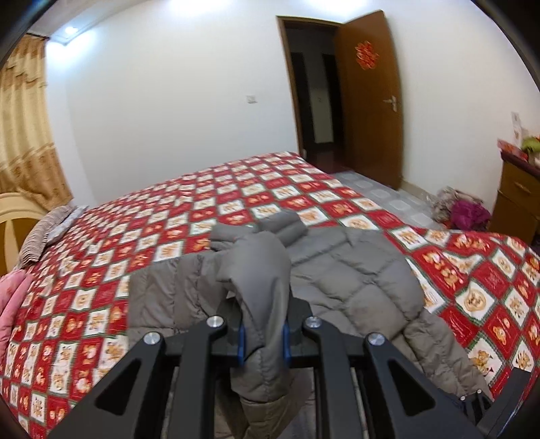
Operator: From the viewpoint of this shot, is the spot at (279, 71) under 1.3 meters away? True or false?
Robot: False
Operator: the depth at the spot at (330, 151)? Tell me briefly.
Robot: 3.55 meters.
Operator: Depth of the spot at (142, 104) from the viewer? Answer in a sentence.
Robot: The depth is 1.49 meters.
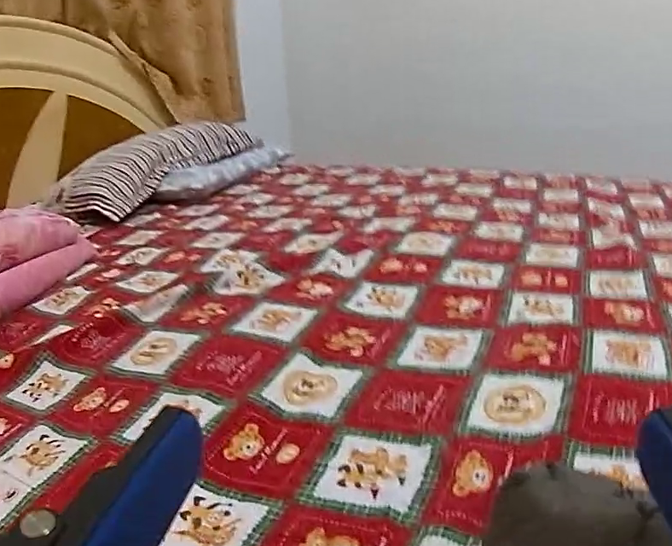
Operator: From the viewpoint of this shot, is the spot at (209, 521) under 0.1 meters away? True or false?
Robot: False
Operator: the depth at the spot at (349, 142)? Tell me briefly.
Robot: 2.26 meters.
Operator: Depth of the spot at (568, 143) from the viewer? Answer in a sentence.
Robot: The depth is 1.87 meters.
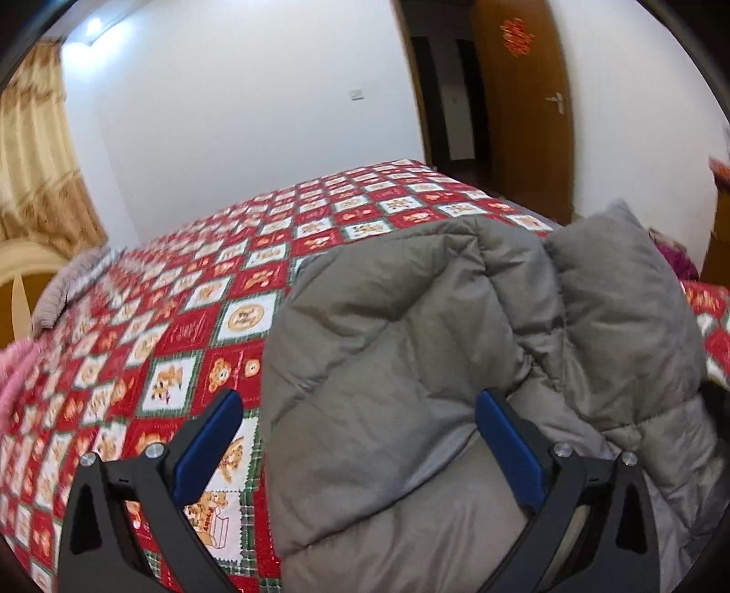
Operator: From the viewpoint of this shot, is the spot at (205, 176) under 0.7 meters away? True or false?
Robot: False
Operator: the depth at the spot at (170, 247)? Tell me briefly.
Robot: 0.78 meters.
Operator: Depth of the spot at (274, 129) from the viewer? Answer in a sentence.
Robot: The depth is 1.58 meters.
